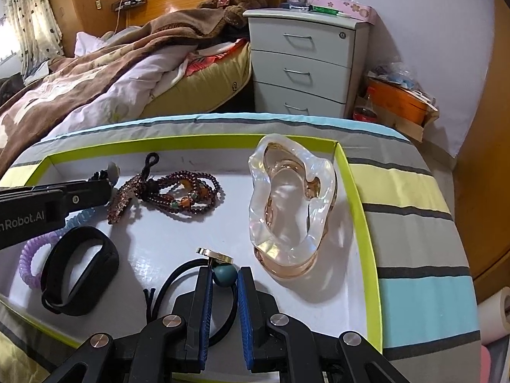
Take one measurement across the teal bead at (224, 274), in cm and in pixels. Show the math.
Physical size ≈ 1.2 cm
Edge pixels: (224, 263), (224, 287)
Size in the image = 287 − 263 = 24 px
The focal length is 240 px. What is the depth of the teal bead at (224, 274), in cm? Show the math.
Distance from the camera = focal length × physical size / size in the image = 240 × 1.2 / 24 = 12.0 cm
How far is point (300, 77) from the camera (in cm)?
71.0
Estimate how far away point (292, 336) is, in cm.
6.8
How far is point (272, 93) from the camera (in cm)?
83.3
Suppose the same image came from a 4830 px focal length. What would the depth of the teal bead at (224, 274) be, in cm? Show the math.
Distance from the camera = focal length × physical size / size in the image = 4830 × 1.2 / 24 = 241.5 cm
